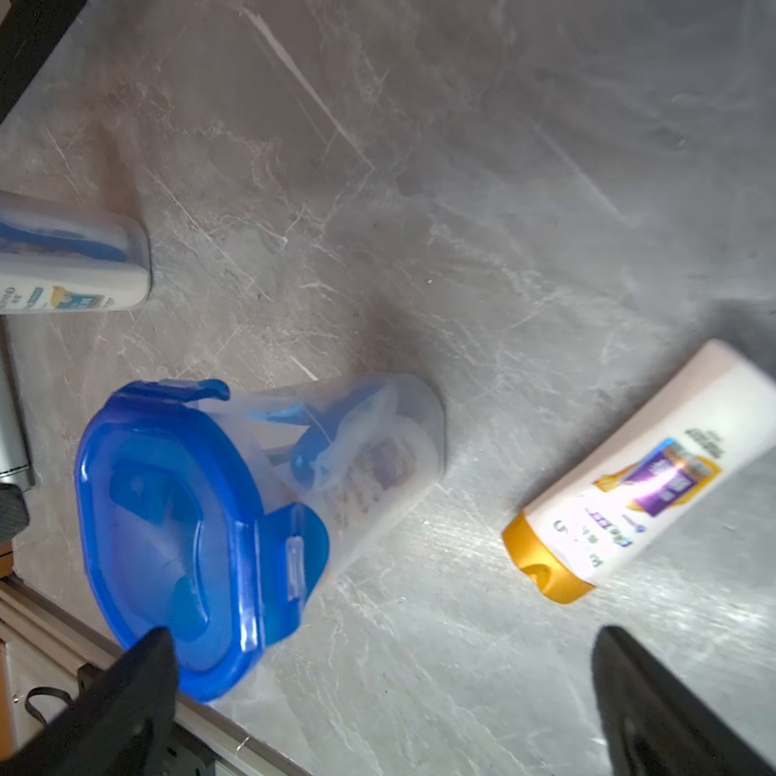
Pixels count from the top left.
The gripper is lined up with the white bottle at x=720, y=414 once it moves 11.7 cm to the right and 0.6 cm up.
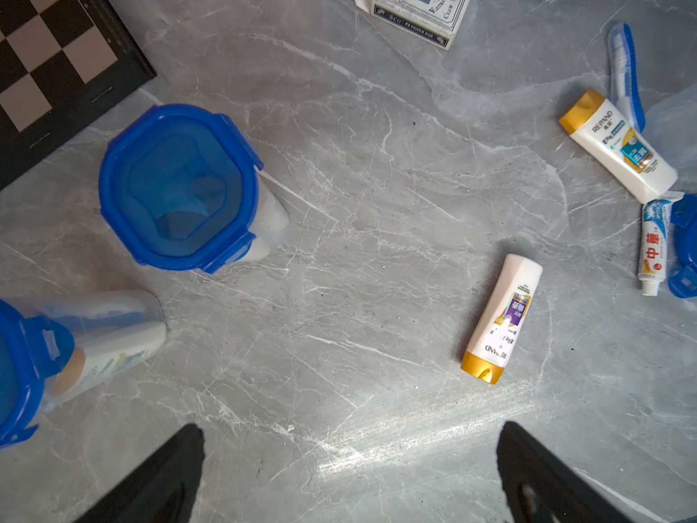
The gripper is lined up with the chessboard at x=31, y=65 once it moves 28.8 cm to the left and 11.7 cm up.
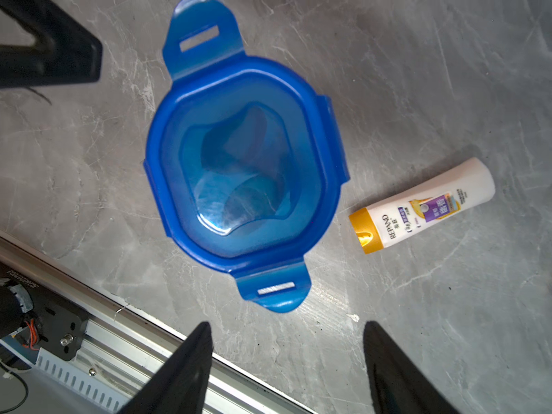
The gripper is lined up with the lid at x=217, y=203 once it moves 3.1 cm to the left and 4.2 cm up.
